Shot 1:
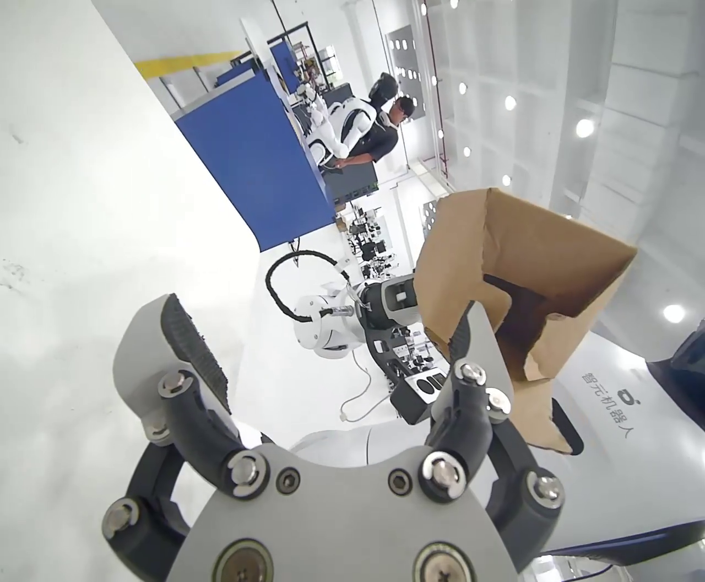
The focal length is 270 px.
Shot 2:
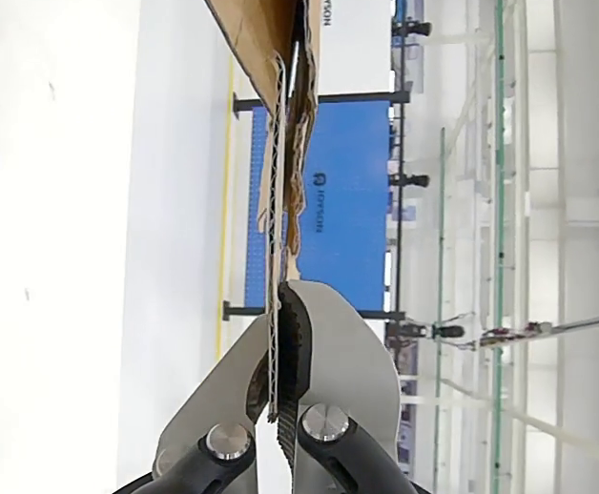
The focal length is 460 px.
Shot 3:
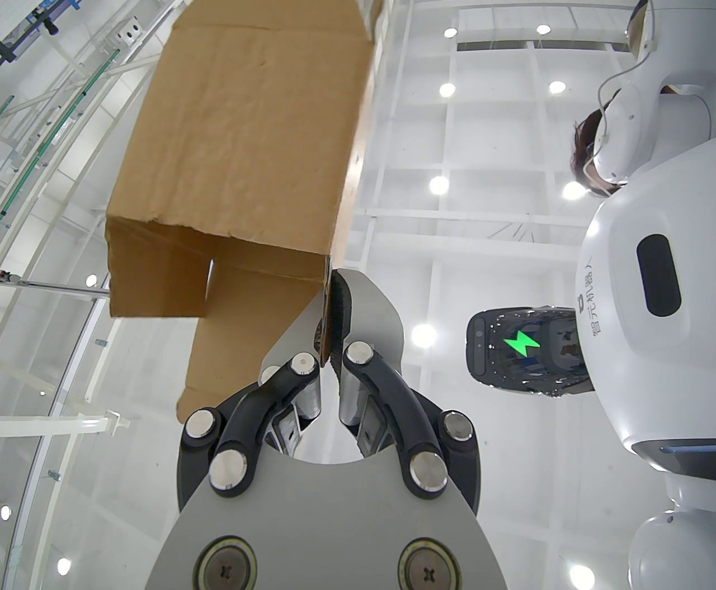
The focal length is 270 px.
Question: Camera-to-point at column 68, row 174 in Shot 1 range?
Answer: 0.250 metres

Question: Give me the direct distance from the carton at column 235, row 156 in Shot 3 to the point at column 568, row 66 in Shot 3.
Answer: 6.003 metres

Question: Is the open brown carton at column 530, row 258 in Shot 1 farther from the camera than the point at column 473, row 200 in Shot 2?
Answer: no

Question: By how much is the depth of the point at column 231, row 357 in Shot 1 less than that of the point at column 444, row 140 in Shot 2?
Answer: 4.470 metres

